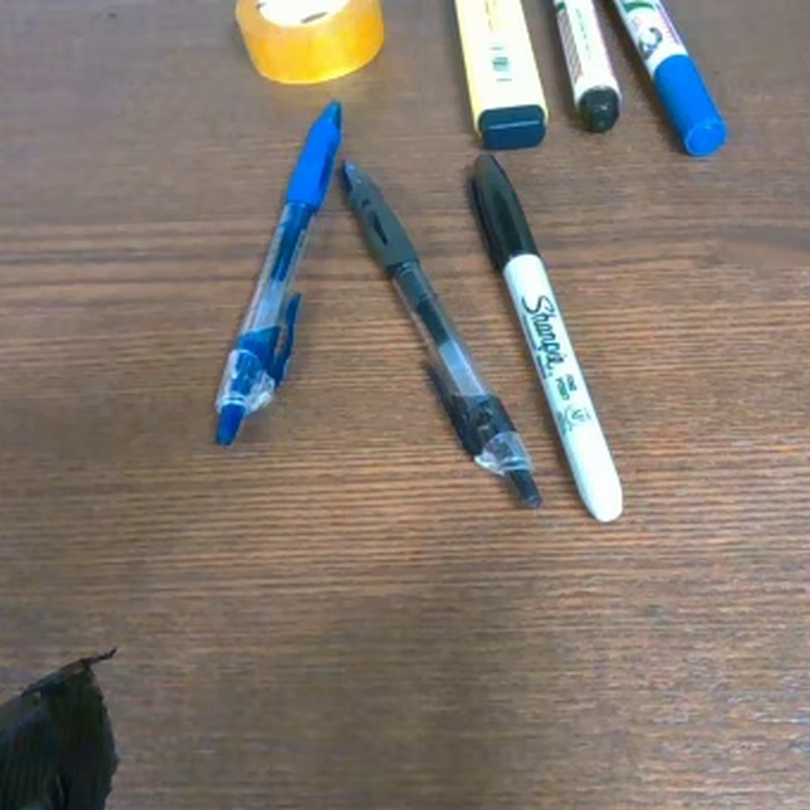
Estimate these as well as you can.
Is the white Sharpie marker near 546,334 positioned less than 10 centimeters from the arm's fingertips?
No.
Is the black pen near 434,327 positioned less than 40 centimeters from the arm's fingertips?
Yes.
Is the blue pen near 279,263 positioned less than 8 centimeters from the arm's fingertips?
No.
